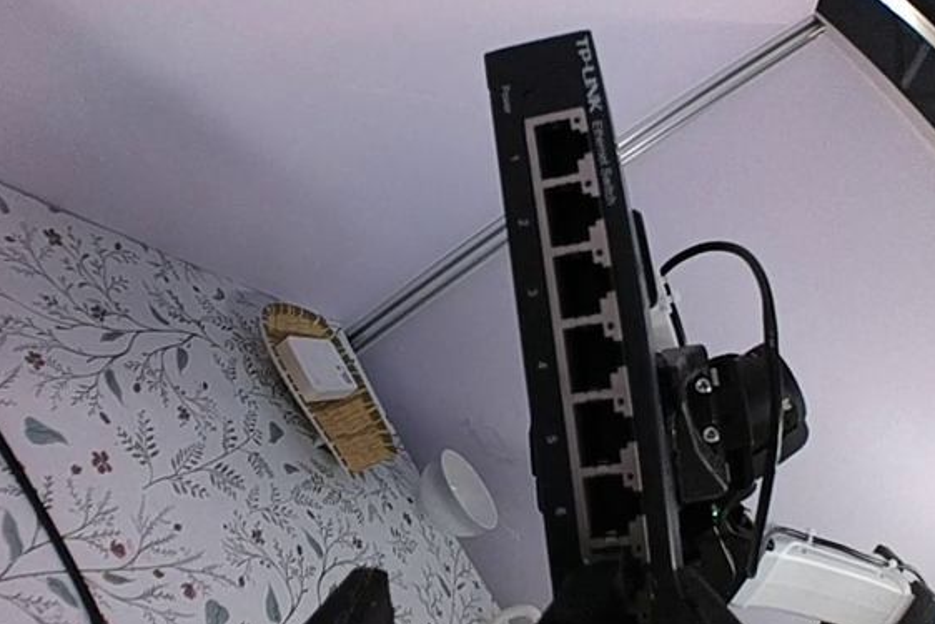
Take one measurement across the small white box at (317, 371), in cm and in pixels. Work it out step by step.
True size: about 7.6 cm
Edge pixels: (299, 336), (332, 398)
Size in pixels = sqrt((332 - 299)^2 + (398 - 336)^2) = 70 px
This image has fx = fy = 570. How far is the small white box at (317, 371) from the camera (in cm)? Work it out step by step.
Depth = focal length * true size / size in pixels = 570 * 7.6 / 70 = 61.9 cm
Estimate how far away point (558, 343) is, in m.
0.108
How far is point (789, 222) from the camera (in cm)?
77.0
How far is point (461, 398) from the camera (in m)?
0.826
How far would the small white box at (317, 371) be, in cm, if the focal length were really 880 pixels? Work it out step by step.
Depth = focal length * true size / size in pixels = 880 * 7.6 / 70 = 95.5 cm
